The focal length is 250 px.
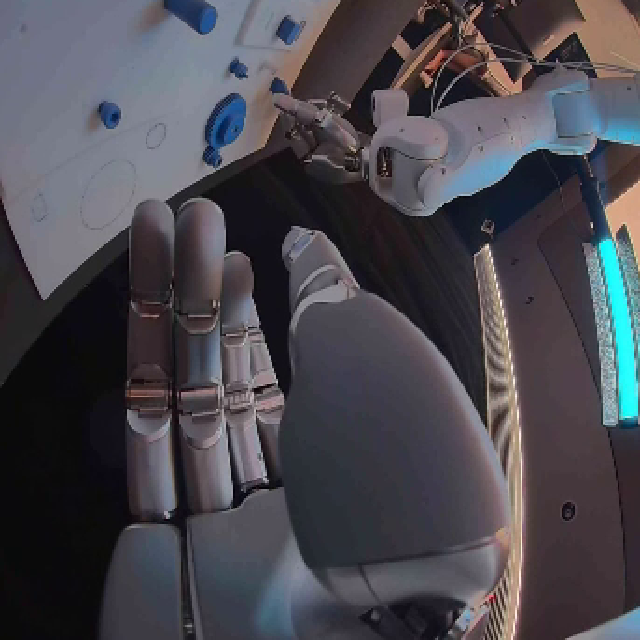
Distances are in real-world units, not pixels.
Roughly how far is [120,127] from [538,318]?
2.32 meters

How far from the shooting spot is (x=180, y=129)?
210 millimetres

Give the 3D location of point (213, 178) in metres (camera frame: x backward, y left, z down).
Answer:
(-0.353, 0.165, -0.180)

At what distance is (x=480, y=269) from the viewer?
2.56 metres

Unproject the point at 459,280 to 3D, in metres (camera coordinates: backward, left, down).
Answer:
(-2.051, -1.246, -0.290)

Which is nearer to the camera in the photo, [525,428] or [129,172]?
[129,172]

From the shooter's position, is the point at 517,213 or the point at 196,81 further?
the point at 517,213

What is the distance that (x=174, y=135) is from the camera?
20.9 cm

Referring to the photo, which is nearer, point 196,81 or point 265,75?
point 196,81

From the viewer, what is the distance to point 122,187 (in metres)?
0.18

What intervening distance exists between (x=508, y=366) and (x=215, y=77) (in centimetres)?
206.4

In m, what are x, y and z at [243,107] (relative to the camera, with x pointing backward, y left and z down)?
(-0.261, 0.091, -0.210)

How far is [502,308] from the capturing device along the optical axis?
193.2 cm

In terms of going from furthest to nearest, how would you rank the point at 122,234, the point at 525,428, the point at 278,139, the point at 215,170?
the point at 525,428 → the point at 278,139 → the point at 215,170 → the point at 122,234

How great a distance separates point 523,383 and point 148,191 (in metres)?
1.99

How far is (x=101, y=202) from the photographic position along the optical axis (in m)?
0.17

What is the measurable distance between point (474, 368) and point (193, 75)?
76.58 inches

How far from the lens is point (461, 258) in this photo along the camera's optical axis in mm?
2403

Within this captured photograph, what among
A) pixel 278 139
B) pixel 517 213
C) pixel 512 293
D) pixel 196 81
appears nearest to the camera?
pixel 196 81

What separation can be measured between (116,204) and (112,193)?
1.6 centimetres

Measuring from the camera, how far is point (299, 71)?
12.69 inches

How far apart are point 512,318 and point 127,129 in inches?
94.86

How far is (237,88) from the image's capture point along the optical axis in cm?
24.3
